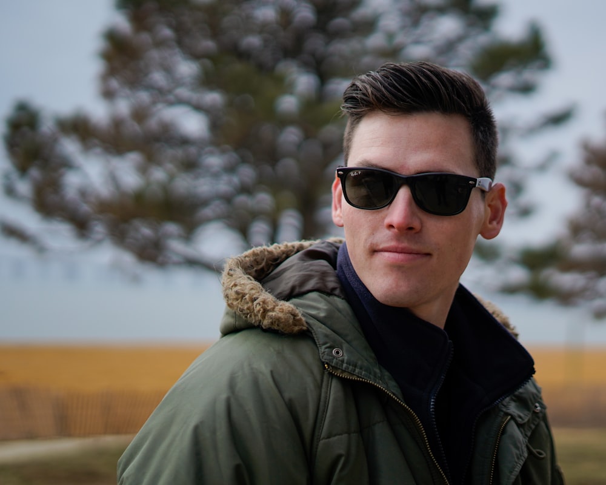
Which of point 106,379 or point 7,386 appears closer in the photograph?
point 7,386

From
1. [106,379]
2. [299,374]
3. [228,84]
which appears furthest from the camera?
[106,379]

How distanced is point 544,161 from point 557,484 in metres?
8.62

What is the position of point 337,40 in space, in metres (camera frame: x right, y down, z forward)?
(0.50, -2.98, 9.48)

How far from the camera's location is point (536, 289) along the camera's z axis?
9.09 metres

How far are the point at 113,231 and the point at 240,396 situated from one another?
7877 mm

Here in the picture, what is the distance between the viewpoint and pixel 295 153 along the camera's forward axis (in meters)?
8.75

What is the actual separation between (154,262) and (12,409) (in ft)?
8.39

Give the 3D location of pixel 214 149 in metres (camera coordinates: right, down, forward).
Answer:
(-1.25, -1.30, 9.02)

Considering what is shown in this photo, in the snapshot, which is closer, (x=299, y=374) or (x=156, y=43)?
(x=299, y=374)

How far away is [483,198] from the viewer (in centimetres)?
178

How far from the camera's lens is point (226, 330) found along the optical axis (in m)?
1.52

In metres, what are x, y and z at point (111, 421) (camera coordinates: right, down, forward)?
(-2.72, 2.54, 9.11)

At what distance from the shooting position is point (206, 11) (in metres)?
8.87

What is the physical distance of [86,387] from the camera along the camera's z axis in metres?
9.39

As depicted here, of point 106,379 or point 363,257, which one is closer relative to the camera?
point 363,257

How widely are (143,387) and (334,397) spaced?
9.25 m

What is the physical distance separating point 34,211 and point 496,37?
22.8ft

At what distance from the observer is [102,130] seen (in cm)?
852

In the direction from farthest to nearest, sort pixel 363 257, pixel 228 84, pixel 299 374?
pixel 228 84 → pixel 363 257 → pixel 299 374

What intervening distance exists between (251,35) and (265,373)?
28.1ft

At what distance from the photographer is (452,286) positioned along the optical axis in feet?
5.83

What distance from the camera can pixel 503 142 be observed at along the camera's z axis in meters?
9.67
